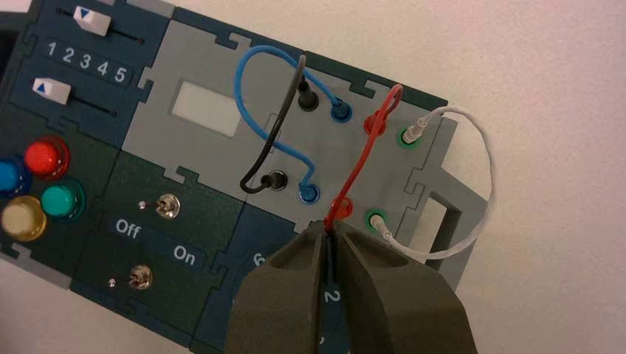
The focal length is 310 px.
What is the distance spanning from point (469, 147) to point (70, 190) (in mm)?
321

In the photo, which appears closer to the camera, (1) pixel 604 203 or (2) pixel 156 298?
(2) pixel 156 298

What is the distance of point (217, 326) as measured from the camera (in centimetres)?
21.1

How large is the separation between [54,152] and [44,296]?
19.4cm

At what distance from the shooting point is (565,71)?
0.888 ft

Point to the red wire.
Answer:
[363, 160]

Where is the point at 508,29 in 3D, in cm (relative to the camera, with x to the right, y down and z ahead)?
(17.8, -13.2, 27.6)

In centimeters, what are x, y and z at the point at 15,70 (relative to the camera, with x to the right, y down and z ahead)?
(-21.8, -8.0, 23.2)

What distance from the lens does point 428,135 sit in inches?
7.77

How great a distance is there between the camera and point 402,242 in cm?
19.8

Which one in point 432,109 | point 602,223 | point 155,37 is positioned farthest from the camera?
point 602,223

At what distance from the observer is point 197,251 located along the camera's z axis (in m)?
0.214

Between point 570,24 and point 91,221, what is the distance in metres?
0.420

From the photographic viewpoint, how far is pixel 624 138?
0.265 metres

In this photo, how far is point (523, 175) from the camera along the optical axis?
274 millimetres

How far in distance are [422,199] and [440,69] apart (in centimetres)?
14.9

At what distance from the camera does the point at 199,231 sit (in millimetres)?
214

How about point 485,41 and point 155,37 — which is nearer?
point 155,37
